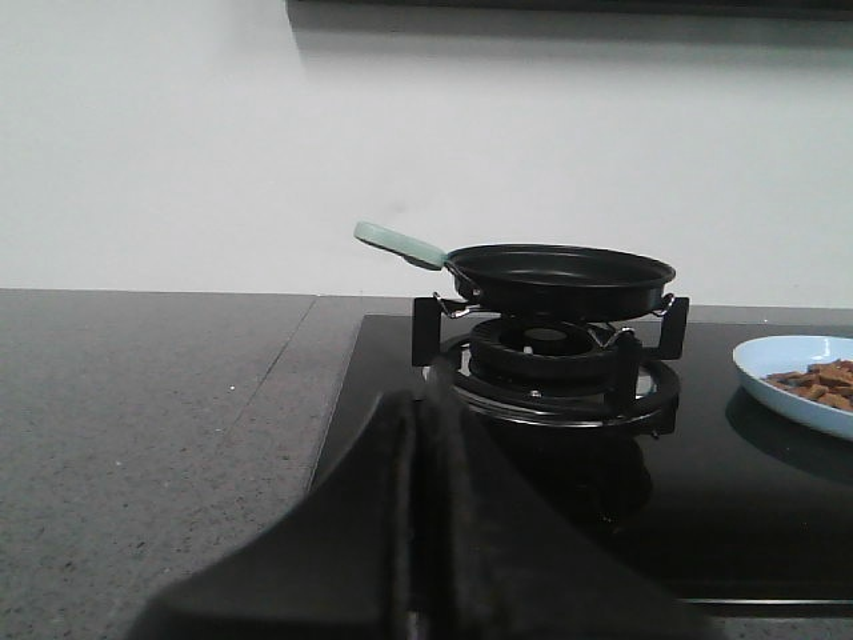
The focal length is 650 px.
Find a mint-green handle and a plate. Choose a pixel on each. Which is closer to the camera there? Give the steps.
Mint-green handle: at (413, 250), depth: about 39.1 cm
Plate: at (775, 354), depth: about 52.6 cm
Comparison: 39.1 < 52.6
Closer: mint-green handle
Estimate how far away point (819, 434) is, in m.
0.411
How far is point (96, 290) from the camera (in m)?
0.749
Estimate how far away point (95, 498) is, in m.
0.330
